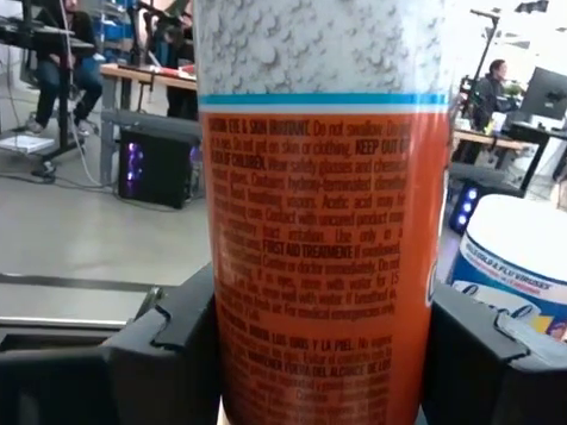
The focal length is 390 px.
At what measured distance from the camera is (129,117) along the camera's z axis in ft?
8.09

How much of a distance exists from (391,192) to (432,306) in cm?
3.7

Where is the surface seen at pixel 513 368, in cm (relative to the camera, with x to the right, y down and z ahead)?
(3.8, 2.6, 6.2)

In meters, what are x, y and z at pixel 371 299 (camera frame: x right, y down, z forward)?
(0.015, 0.014, 0.064)

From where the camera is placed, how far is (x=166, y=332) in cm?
6.8

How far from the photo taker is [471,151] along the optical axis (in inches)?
118.36

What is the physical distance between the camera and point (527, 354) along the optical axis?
62 mm

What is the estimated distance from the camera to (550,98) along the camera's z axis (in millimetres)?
3296

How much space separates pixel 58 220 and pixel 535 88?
12.343ft

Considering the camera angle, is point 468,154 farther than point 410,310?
Yes

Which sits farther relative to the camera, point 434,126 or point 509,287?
point 509,287

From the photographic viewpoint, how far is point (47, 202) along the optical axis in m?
2.30

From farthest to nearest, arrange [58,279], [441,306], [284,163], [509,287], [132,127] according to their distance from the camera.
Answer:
[132,127] → [58,279] → [509,287] → [441,306] → [284,163]

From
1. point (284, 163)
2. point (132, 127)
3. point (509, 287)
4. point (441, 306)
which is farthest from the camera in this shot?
point (132, 127)

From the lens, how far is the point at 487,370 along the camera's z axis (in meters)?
0.07

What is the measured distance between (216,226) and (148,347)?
0.02 m

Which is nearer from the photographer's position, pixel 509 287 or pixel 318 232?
pixel 318 232

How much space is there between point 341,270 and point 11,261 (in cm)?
215.0

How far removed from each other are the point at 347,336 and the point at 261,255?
0.02 metres

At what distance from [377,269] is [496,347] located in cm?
2.7

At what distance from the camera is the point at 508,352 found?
64 millimetres

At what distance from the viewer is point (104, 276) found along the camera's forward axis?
1.86m

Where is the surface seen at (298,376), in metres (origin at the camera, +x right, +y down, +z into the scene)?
(0.003, 0.029, 0.068)
